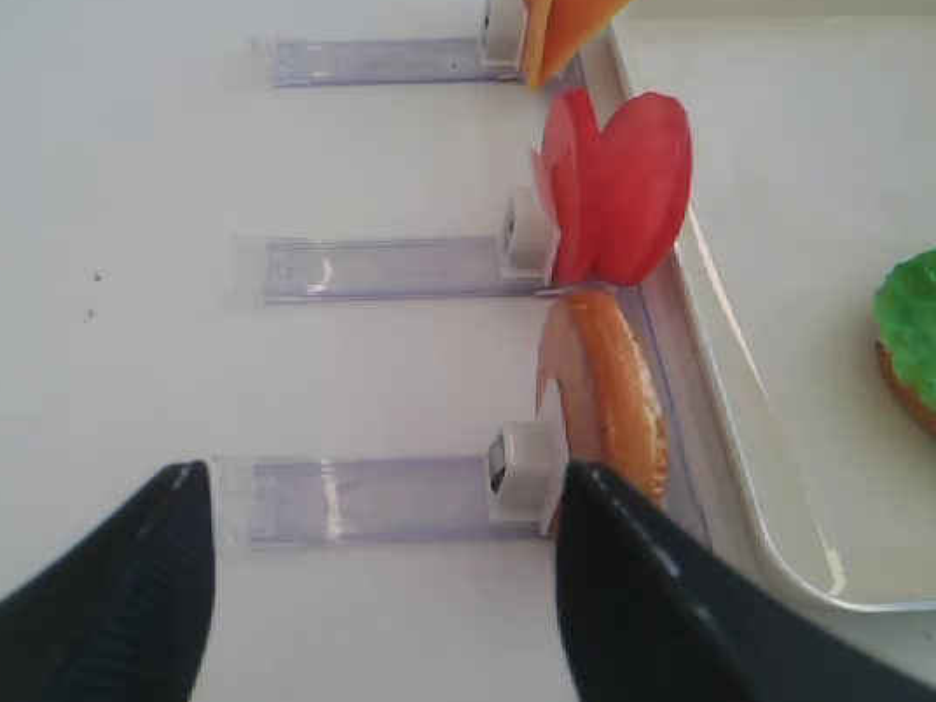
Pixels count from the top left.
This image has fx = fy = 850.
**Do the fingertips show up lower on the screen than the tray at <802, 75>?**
yes

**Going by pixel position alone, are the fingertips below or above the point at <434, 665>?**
above

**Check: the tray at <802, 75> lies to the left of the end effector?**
no

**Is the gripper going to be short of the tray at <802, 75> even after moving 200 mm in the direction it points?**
yes

